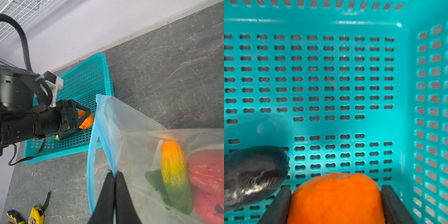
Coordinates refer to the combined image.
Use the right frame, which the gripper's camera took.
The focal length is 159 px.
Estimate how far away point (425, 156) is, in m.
0.151
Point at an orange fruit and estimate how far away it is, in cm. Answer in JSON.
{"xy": [336, 212], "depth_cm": 7.5}
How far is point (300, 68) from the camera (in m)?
0.152
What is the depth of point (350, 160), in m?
0.162
